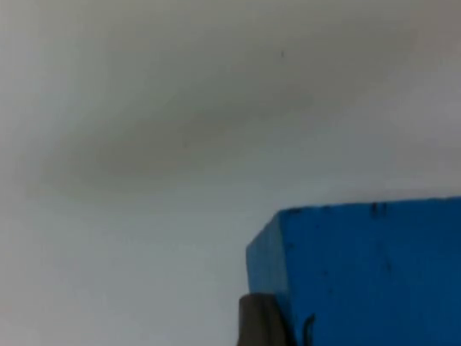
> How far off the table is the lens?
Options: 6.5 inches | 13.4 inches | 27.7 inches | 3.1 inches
6.5 inches
